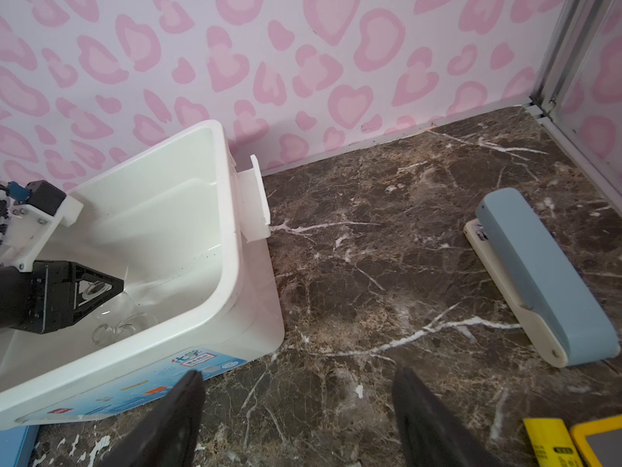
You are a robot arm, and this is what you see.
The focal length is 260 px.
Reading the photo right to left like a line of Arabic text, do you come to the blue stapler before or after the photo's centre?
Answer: before
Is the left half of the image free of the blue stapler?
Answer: yes
